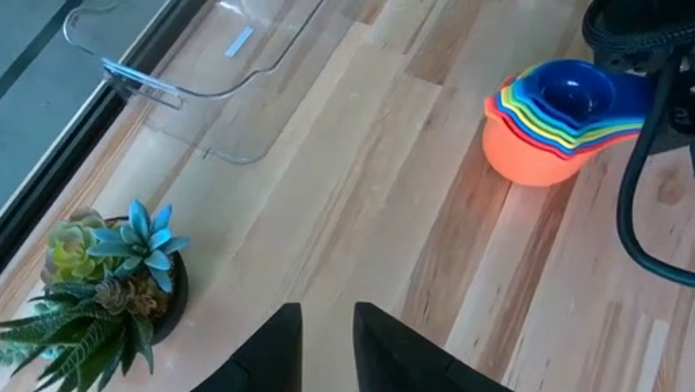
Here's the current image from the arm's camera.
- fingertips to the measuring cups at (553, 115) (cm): 28
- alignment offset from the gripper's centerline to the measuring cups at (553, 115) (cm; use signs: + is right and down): [17, -4]
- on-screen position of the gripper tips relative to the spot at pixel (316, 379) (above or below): above
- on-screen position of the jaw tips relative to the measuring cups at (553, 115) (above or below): below
